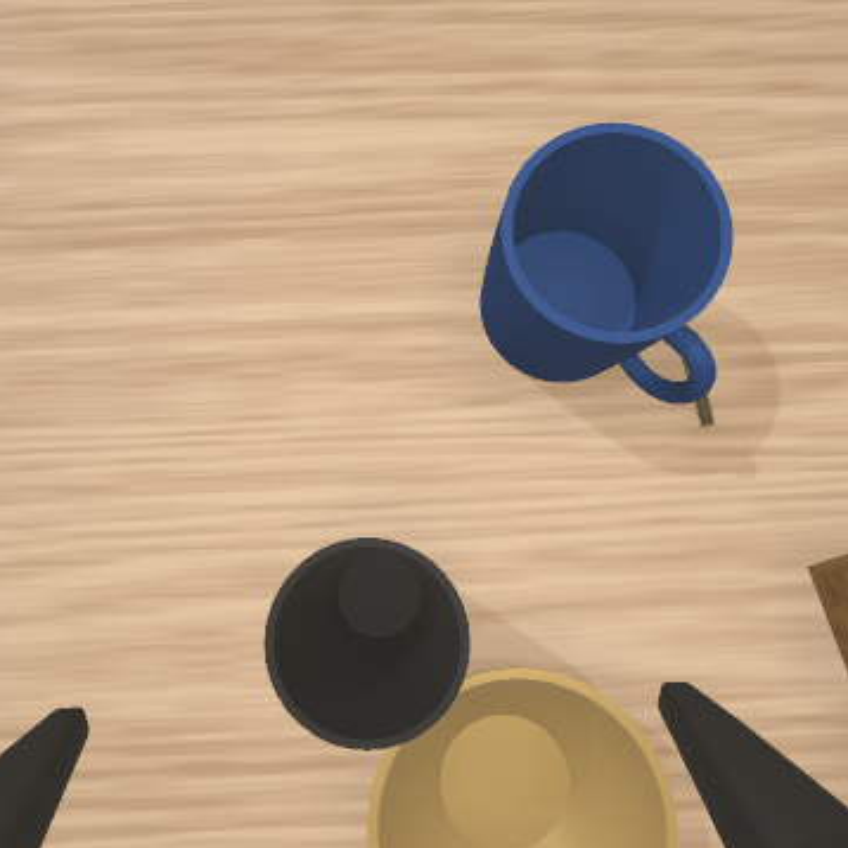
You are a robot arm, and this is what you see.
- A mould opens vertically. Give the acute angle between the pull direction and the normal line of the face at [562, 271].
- 0 degrees
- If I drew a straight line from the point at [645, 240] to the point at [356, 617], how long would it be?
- 8.9in
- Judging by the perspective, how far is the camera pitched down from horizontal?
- 83 degrees
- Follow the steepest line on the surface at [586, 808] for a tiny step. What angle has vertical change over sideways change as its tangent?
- 47 degrees
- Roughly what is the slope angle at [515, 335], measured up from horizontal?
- 88 degrees
